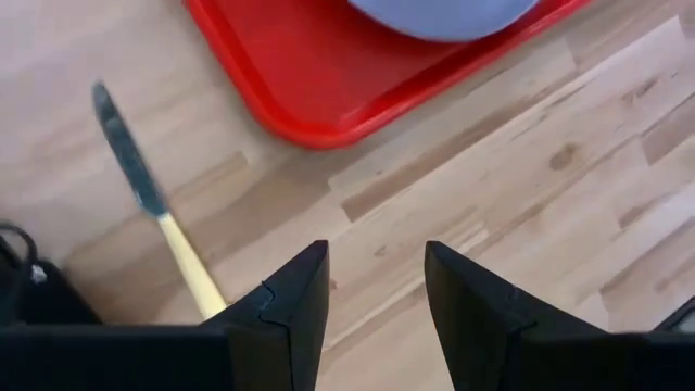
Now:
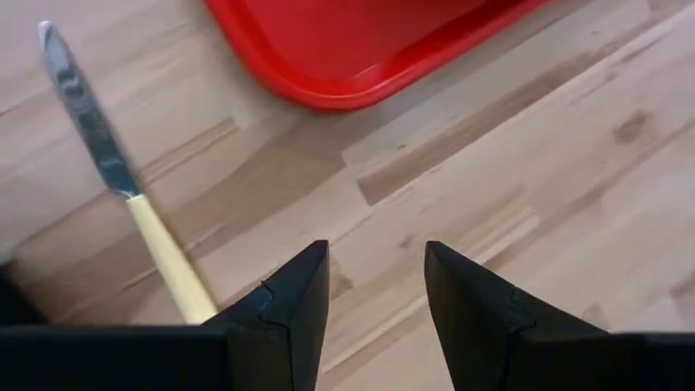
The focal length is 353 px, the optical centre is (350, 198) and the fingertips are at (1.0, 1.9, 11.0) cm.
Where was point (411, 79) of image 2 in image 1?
[384, 122]
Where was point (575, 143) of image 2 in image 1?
[517, 170]
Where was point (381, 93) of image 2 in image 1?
[361, 133]
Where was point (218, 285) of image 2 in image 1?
[228, 287]
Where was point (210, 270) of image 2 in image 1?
[222, 275]
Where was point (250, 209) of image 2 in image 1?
[254, 225]
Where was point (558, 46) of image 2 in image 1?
[502, 92]
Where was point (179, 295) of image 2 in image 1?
[198, 295]
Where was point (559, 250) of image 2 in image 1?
[507, 256]
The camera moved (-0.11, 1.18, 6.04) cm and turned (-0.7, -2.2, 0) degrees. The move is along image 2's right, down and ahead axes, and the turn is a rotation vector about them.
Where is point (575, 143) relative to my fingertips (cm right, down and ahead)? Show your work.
Same point in image 1: (517, 170)
Lens distortion: small
Without the rotation = (517, 170) rotated by (0.7, 2.2, 0) degrees = (534, 165)
Disparity in x = 534 - 575 = -41 px
Pixels from centre = 534 - 350 = 184 px
Depth = (focal length * move right - pixels from centre * move ahead) / disparity = (353 * (-0.11) - 184 * 6.04) / (-41) = (-38.83 - 1111.36) / (-41) = -1150.19 / (-41) = 28.1 cm
Right of the camera ≈ 18.1 cm
Down from the camera ≈ -4.4 cm
Offset = (right, down, depth) - fingertips = (18.1, -4.4, 28.1) - (1.0, 1.9, 11.0) = (17.1, -6.3, 17.1) cm
Would the fingertips close on that exact spot? no
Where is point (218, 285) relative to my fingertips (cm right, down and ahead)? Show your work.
Same point in image 1: (228, 287)
Lens distortion: small
Without the rotation = (228, 287) rotated by (0.7, 2.2, 0) degrees = (243, 281)
Disparity in x = 243 - 218 = 25 px
Pixels from centre = 243 - 350 = -107 px
Depth = (focal length * move right - pixels from centre * move ahead) / disparity = (353 * (-0.11) - (-107) * 6.04) / 25 = (-38.83 - (-646.28)) / 25 = 607.45 / 25 = 24.3 cm
Right of the camera = (x - centre x) * depth / focal length = (218 - 350) * 24.3 / 353 = -9.1 cm
Down from the camera = (y - centre y) * depth / focal length = (285 - 198) * 24.3 / 353 = 6.0 cm
Offset = (right, down, depth) - fingertips = (-9.1, 6.0, 24.3) - (1.0, 1.9, 11.0) = (-10.1, 4.1, 13.3) cm
Would the fingertips close on that exact spot? no
